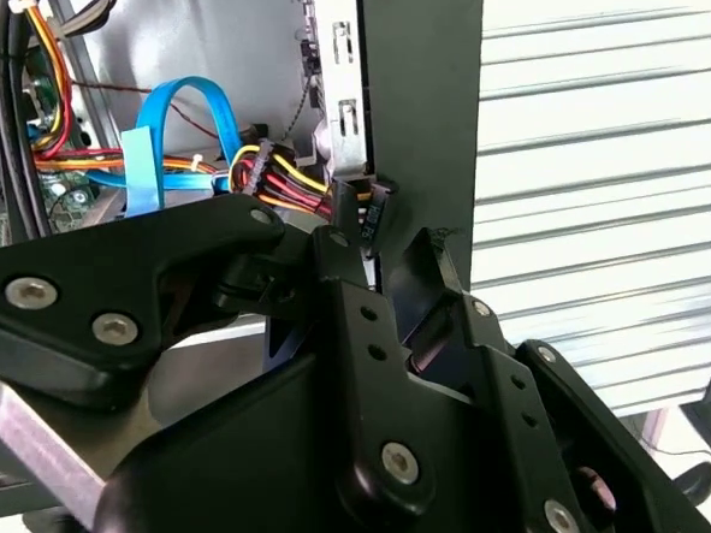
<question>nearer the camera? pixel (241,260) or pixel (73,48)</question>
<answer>pixel (241,260)</answer>
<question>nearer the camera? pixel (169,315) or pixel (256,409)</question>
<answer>pixel (256,409)</answer>
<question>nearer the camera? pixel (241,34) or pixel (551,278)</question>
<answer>pixel (241,34)</answer>
